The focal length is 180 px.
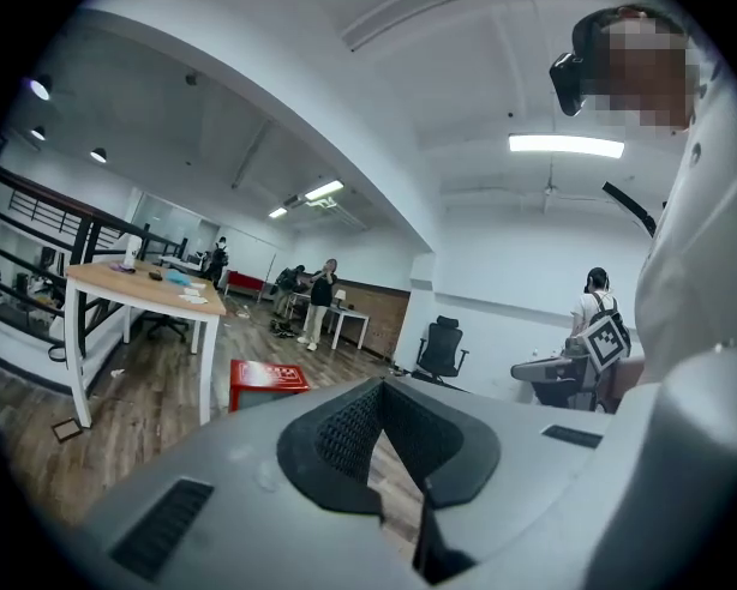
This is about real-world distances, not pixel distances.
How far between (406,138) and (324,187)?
1.82m

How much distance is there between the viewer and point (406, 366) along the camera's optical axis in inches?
114.10

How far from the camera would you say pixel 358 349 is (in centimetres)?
374.0

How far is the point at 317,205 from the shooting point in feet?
13.66

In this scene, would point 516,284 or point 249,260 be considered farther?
point 249,260

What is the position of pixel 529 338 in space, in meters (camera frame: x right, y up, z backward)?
(2.197, -0.623, -1.933)

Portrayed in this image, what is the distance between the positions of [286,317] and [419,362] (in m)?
3.78

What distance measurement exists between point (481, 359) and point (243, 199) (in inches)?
300.11

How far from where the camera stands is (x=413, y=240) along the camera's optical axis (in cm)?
270.0

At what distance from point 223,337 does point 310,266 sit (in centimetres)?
382.4

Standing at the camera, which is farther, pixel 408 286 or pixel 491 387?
pixel 408 286

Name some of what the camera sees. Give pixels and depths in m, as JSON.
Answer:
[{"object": "box", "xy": [268, 375], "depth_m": 0.752}]

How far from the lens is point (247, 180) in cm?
421.4

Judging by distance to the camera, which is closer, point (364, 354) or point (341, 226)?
point (364, 354)

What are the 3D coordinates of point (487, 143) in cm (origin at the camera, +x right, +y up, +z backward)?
(143.2, 184.9, -152.8)

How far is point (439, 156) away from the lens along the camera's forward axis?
2126mm

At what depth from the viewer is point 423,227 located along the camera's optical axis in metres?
2.48

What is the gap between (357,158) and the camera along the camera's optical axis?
4.709 ft
